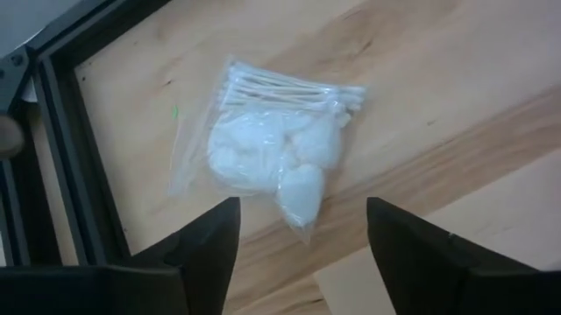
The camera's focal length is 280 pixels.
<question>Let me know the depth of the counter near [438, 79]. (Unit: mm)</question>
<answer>The camera sees the counter near [438, 79] at a depth of 163 mm.</answer>
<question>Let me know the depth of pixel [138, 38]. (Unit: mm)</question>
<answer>The camera sees pixel [138, 38] at a depth of 226 mm.</answer>
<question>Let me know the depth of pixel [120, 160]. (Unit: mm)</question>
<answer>The camera sees pixel [120, 160] at a depth of 208 mm.</answer>
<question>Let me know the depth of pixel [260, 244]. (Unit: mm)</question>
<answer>The camera sees pixel [260, 244] at a depth of 170 mm.</answer>
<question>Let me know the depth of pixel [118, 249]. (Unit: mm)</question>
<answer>The camera sees pixel [118, 249] at a depth of 186 mm.</answer>
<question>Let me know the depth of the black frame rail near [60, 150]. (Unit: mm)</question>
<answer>The camera sees the black frame rail near [60, 150] at a depth of 200 mm.</answer>
